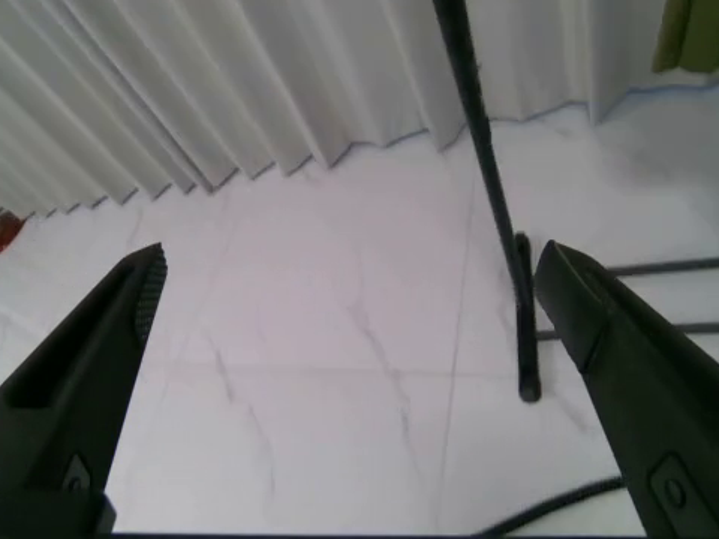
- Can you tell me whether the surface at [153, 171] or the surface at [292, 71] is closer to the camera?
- Pretty sure it's the surface at [292, 71].
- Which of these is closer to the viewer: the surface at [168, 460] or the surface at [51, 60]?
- The surface at [168, 460] is closer to the camera.
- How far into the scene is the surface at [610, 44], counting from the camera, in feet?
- Around 4.1 feet.
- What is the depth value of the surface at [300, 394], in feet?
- The surface at [300, 394] sits about 3.9 feet away.
